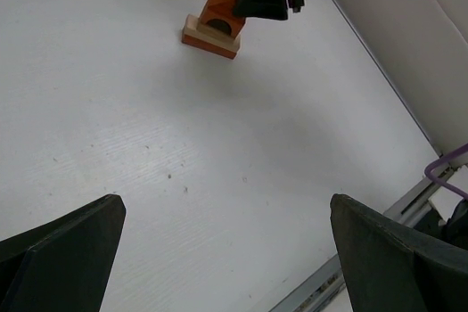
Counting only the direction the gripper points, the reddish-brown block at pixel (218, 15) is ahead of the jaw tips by 0.399 m.
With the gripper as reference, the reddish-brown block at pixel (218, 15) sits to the left.
